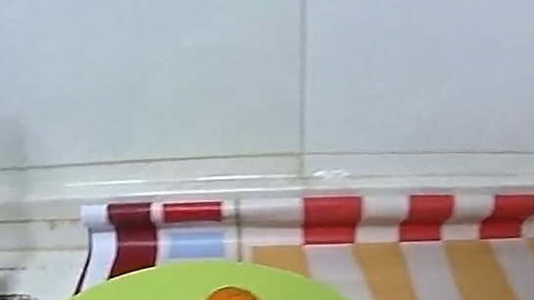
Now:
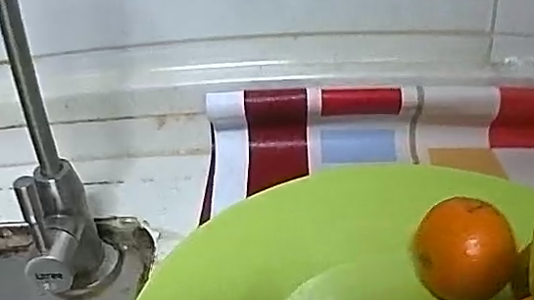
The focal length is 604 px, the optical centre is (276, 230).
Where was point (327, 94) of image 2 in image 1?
[167, 207]
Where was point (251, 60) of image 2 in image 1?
[115, 179]
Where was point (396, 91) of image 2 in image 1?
[218, 204]
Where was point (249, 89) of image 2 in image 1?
[112, 203]
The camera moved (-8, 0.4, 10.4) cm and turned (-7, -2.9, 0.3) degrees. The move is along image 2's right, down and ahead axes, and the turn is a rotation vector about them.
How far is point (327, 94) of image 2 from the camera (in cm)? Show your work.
Same point in image 1: (167, 207)
Lens distortion: small
Corrected for the turn = (167, 207) rotated by (7, 2.9, -0.3) degrees = (197, 133)
Disparity in x = 197 - 327 = -130 px
Pixels from centre = 197 - 276 = -79 px
Depth = (focal length * move right - pixels from centre * move ahead) / disparity = (604 * (-8) - (-79) * 10.4) / (-130) = (-4832 - (-821.6)) / (-130) = -4010.4 / (-130) = 30.8 cm
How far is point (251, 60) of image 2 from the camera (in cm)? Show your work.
Same point in image 1: (115, 179)
Lens distortion: small
Corrected for the turn = (115, 179) rotated by (7, 2.9, -0.3) degrees = (144, 105)
Disparity in x = 144 - 251 = -107 px
Pixels from centre = 144 - 276 = -132 px
Depth = (focal length * move right - pixels from centre * move ahead) / disparity = (604 * (-8) - (-132) * 10.4) / (-107) = (-4832 - (-1372.8)) / (-107) = -3459.2 / (-107) = 32.3 cm
